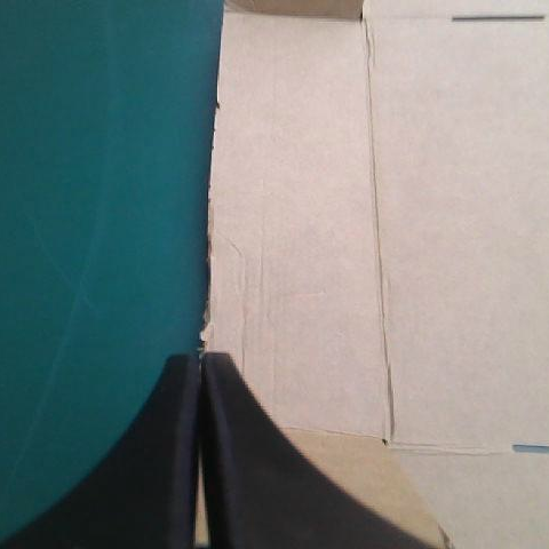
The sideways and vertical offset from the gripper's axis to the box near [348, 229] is 9.3 centimeters to the right and 3.9 centimeters down.
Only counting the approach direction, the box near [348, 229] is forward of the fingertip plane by 22.0 centimeters.
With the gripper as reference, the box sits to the right.
